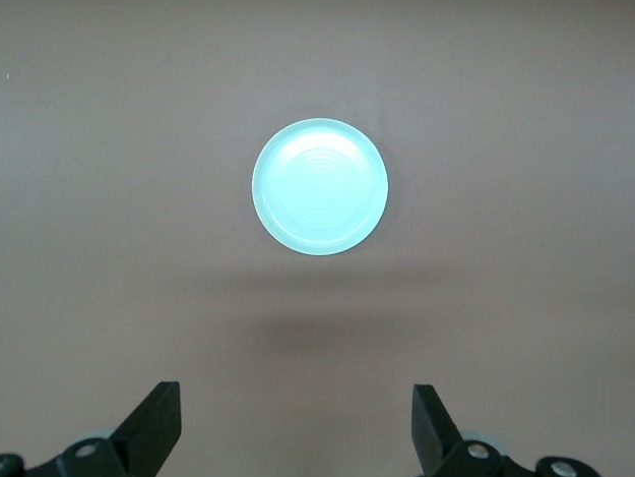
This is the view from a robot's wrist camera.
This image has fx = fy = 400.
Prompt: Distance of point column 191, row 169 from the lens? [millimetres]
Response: Approximately 552 mm.

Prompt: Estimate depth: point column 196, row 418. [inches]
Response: Approximately 23.4 in.

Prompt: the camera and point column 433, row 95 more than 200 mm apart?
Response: Yep.

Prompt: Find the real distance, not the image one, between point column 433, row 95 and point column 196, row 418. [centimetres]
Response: Approximately 58.2 cm.

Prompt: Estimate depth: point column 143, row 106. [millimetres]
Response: Approximately 544 mm.

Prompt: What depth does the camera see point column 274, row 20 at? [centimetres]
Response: Approximately 52.6 cm.

